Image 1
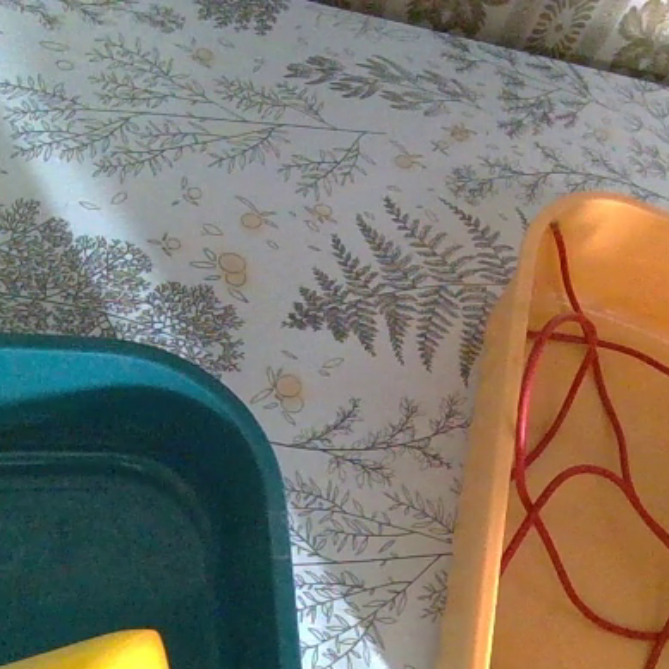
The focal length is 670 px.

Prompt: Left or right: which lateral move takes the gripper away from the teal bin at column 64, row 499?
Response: Right.

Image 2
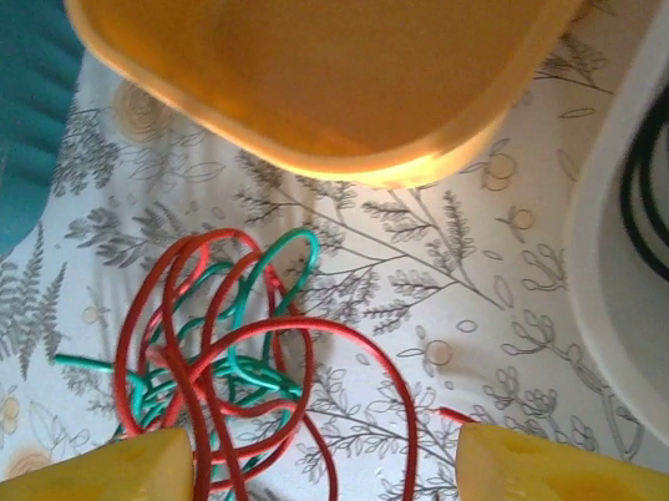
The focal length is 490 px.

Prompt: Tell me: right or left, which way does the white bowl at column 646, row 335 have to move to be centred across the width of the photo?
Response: Left.

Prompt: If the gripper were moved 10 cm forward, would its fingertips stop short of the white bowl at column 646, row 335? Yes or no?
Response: No.

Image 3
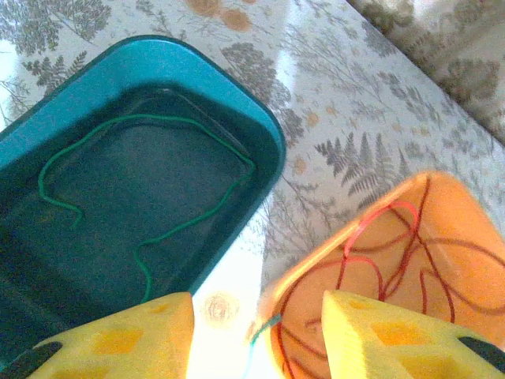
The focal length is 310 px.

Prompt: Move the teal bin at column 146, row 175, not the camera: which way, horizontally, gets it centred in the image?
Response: Right.

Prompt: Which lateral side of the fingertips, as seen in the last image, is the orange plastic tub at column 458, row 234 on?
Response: Right.

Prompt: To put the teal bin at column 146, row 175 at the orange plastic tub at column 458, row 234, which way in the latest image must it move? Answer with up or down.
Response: Down.

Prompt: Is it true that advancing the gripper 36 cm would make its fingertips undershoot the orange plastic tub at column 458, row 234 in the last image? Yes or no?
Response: No.

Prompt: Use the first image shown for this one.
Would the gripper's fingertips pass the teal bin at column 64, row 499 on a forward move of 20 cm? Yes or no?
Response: Yes.

